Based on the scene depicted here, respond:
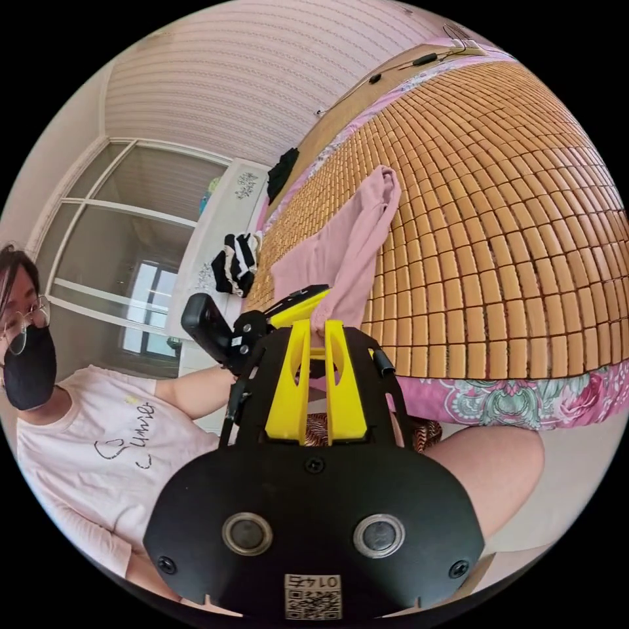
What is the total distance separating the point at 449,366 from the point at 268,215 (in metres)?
1.594

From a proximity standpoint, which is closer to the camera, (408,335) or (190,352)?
(408,335)

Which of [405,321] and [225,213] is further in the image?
[225,213]

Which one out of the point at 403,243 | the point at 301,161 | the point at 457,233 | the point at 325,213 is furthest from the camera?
the point at 301,161

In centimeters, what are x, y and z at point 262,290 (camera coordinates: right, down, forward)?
(-27.8, -15.9, 92.2)

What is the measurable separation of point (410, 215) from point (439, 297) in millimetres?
158

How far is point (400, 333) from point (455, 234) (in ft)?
0.536

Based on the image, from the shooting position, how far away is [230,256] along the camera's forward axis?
3.598 ft

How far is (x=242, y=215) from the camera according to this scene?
4.673ft

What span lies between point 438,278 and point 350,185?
41.7cm

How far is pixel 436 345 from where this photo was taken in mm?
203

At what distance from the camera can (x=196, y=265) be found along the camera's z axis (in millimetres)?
1241

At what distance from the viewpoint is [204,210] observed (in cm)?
127.5

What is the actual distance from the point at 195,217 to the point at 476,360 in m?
2.400

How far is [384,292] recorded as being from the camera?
29.2cm

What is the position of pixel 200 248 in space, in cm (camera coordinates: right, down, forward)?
(-94.1, -58.8, 125.6)

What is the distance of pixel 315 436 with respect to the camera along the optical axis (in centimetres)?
43.3

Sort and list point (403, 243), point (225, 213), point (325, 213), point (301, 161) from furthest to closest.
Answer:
point (225, 213)
point (301, 161)
point (325, 213)
point (403, 243)

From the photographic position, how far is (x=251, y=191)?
146.6 cm

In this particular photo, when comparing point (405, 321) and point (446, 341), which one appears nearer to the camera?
point (446, 341)

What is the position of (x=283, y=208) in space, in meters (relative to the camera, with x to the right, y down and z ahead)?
(-0.204, -0.701, 1.015)

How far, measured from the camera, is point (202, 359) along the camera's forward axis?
1326 mm

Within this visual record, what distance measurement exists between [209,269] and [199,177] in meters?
1.309
